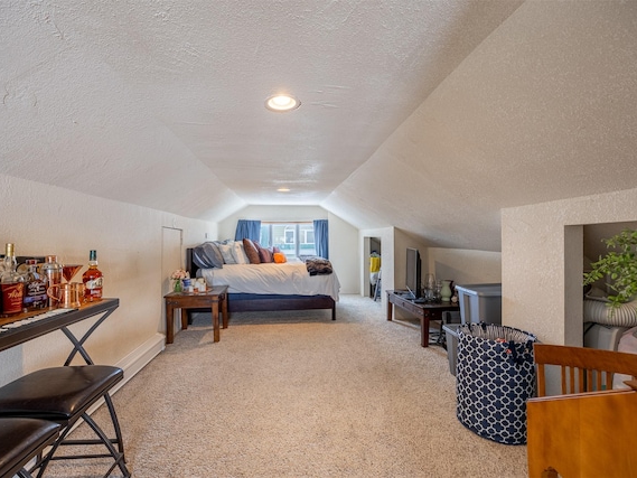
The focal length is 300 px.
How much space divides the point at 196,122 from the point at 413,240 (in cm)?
397

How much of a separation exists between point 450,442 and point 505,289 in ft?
4.05

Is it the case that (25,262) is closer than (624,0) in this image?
No

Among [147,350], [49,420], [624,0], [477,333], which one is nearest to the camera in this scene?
[624,0]

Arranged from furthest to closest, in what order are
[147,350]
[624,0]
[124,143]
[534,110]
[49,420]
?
1. [147,350]
2. [124,143]
3. [534,110]
4. [49,420]
5. [624,0]

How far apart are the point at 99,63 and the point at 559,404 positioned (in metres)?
2.10

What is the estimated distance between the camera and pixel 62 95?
50.4 inches

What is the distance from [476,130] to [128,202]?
2.80 meters

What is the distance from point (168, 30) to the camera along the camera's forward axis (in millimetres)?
1090

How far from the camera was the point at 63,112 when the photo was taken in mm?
1363

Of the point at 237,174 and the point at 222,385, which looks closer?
the point at 222,385

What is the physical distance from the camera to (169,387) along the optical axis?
8.24 feet

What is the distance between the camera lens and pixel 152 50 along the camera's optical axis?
1196 mm

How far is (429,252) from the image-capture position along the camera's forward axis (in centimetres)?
518

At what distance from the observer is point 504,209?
247 centimetres

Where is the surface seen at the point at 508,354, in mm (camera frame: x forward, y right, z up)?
(1898, 1153, -701)

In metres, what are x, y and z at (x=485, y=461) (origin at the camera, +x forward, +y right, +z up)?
(1.72, 0.92, -1.23)

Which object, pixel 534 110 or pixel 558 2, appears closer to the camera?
pixel 558 2

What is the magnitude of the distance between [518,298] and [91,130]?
118 inches

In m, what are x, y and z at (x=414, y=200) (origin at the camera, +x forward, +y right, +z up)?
(3.30, 1.02, 0.41)

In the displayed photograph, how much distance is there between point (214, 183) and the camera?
379 cm

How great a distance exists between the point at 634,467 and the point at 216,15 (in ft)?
6.13

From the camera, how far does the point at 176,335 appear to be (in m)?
3.95
